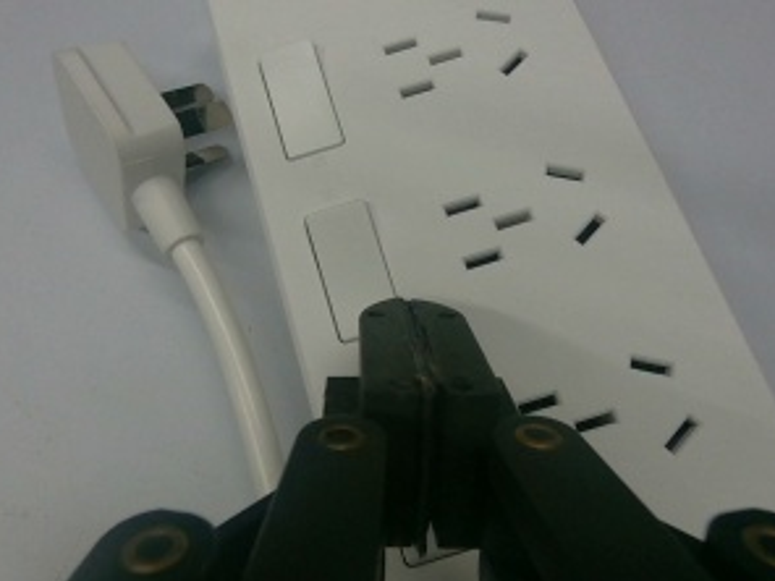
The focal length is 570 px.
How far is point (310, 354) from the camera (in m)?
0.12
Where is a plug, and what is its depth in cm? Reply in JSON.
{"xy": [132, 124], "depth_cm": 12.3}
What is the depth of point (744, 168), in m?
0.14
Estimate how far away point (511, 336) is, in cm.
11.1
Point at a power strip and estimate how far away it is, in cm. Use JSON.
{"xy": [462, 187], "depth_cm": 12.1}
